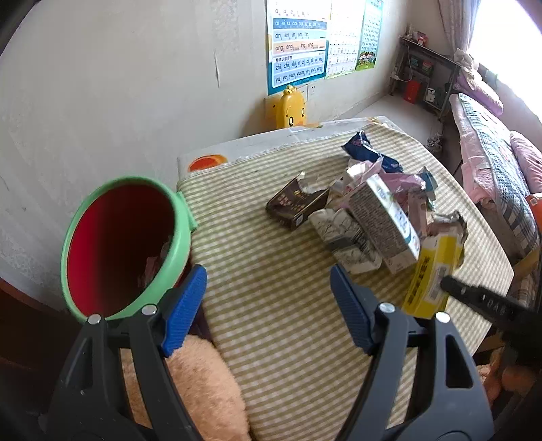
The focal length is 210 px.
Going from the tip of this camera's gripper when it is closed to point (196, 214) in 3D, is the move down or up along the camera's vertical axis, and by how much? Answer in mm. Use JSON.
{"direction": "up", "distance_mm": 33}

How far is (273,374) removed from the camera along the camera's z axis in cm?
16.4

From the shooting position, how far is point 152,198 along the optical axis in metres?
0.301

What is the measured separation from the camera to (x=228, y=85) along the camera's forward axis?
50.4 centimetres

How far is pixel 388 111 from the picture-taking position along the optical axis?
1.468 m

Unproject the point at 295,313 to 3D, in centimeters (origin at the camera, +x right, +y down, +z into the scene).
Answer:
(2.8, 10.7, 20.4)

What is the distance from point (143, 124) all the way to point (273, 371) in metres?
0.522

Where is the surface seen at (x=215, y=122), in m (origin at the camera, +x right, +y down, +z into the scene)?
(-0.158, -0.265, 0.553)

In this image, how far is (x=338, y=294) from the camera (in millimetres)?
98

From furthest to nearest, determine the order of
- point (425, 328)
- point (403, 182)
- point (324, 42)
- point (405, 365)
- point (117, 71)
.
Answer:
point (324, 42)
point (117, 71)
point (403, 182)
point (405, 365)
point (425, 328)

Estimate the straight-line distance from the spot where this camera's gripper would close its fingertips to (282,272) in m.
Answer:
0.108

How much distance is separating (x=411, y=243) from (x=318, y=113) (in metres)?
0.948

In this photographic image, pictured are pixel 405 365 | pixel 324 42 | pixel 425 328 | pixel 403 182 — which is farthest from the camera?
pixel 324 42

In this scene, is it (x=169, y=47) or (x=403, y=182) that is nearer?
(x=403, y=182)

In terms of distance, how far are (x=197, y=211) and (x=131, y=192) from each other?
0.138m

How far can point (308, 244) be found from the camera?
0.833 ft

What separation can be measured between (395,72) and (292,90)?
1880 mm

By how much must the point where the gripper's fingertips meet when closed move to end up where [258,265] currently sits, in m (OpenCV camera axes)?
(-0.012, 0.025, 0.106)

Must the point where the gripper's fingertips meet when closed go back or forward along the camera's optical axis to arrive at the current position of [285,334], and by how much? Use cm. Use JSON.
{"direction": "forward", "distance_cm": 6.0}

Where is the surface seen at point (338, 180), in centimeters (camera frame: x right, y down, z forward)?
(10.6, -5.1, 30.6)

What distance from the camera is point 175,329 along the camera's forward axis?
0.068 m

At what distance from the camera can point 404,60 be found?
1438mm

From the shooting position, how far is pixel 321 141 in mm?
381

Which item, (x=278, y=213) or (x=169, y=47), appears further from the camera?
(x=169, y=47)

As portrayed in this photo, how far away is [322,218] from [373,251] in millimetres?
70

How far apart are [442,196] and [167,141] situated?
2.103ft

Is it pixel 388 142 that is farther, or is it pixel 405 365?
pixel 388 142
